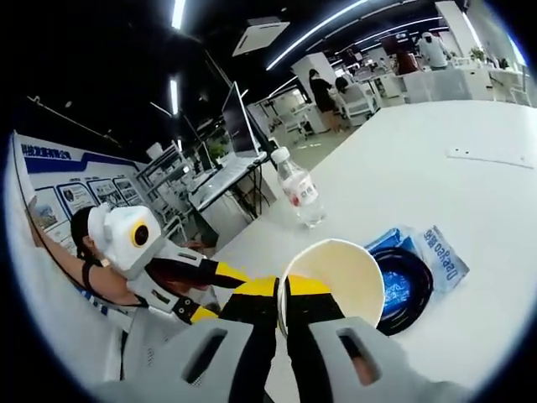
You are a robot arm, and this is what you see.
Query: If the image is covered over from the bottom upward, is the bottle located at column 295, row 180 hidden before the paper cup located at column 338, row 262?
Result: no
Query: Does the paper cup fail to be farther from the camera than the bottle located at column 295, row 180?
Result: yes
